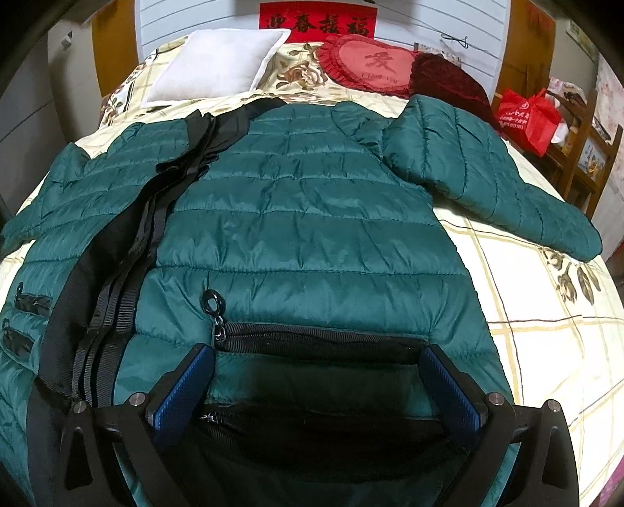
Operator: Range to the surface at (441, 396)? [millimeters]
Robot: 73 millimeters or so.
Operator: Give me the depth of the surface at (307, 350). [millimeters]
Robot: About 98 millimeters.
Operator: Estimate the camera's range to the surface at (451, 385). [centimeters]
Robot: Around 6.8 centimeters.
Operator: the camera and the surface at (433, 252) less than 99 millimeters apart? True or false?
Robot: false
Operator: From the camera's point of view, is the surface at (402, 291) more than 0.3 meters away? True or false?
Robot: false
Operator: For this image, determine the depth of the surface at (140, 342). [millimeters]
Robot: Estimated at 93 millimeters.
